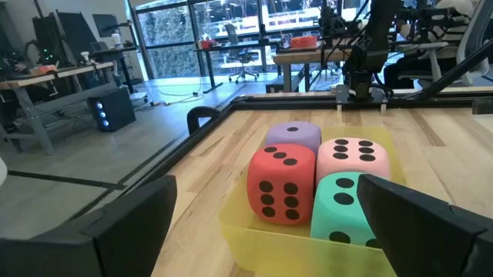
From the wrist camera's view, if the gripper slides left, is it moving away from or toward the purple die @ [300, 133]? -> away from
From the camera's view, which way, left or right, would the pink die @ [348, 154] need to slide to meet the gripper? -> left
